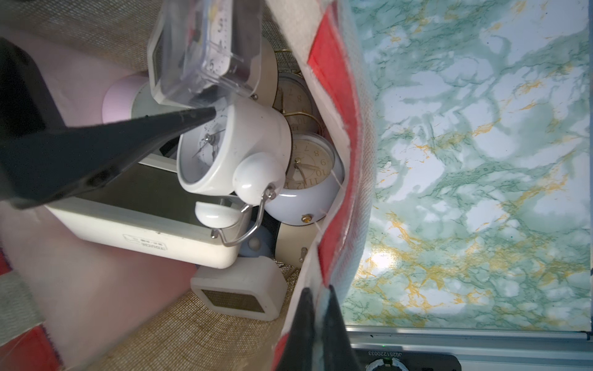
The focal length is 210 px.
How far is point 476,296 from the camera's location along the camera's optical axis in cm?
28.7

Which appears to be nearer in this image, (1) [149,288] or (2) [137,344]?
(2) [137,344]

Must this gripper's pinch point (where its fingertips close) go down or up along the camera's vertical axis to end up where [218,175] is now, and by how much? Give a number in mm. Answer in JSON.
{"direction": "up", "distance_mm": 55}

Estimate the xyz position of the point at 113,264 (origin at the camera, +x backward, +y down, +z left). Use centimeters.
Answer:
(-17.3, 6.4, 16.0)

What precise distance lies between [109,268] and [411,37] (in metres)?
0.409

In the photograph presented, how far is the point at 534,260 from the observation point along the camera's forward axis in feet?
0.897

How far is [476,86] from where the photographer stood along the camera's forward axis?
0.270 meters

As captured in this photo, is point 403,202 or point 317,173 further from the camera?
point 403,202

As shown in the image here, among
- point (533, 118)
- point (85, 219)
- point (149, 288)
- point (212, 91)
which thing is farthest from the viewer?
point (533, 118)

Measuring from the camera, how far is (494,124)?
0.883 ft

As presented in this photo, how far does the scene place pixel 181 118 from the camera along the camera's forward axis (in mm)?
111

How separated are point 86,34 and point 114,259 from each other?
16.7cm

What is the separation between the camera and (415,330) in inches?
11.95

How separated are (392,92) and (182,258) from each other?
30.6 centimetres

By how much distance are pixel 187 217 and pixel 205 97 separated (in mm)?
88

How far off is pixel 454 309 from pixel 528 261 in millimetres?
111

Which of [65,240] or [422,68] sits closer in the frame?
[65,240]

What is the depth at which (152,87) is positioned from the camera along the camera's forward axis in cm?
18.6

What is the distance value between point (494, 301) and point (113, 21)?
19.96 inches

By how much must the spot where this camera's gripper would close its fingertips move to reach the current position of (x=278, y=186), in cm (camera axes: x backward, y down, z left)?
(-4.1, -4.8, 1.7)

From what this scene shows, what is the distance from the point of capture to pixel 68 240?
0.520ft

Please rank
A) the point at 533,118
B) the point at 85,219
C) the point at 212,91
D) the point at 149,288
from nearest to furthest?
the point at 212,91
the point at 85,219
the point at 149,288
the point at 533,118

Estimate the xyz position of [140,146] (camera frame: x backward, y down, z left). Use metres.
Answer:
(-0.099, -0.016, 0.079)

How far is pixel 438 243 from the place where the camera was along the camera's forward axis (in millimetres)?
290

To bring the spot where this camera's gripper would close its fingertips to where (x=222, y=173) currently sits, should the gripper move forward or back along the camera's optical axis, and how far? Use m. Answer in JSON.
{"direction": "forward", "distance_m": 0.032}

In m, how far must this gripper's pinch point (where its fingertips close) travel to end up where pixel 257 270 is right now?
0.111

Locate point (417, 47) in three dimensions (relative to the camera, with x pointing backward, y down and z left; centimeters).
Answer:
(-28.0, -17.0, -15.2)
